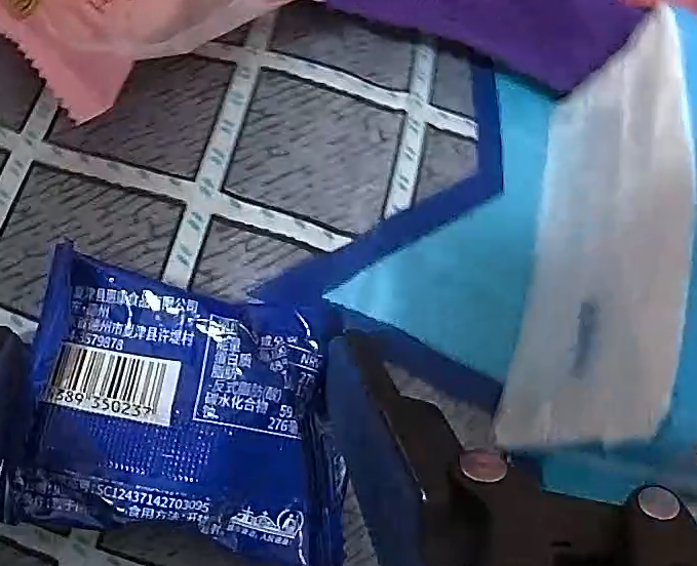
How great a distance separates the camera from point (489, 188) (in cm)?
14.8

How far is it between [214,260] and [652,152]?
0.292ft

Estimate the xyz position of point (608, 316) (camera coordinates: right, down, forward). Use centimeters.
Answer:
(4.6, 0.7, 10.6)

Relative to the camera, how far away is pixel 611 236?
0.374ft

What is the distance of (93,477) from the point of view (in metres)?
0.105

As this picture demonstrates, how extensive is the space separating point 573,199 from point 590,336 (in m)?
0.037

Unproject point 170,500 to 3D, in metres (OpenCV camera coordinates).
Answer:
(-0.030, 0.041, 0.108)

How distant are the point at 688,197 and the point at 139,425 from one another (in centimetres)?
10.2

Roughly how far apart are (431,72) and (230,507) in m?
0.111

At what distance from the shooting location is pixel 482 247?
0.470 feet

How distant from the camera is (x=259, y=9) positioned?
12.6cm

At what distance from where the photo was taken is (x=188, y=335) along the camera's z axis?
0.383ft

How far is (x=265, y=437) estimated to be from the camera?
116mm

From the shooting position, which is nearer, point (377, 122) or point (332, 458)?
point (332, 458)

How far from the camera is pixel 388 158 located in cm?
14.3

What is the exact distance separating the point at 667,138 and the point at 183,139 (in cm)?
10.0

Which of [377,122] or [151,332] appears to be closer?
[151,332]

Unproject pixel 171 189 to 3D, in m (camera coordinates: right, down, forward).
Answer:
(-0.037, -0.020, 0.128)

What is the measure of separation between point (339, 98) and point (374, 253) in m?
0.038

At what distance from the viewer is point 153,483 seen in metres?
0.107
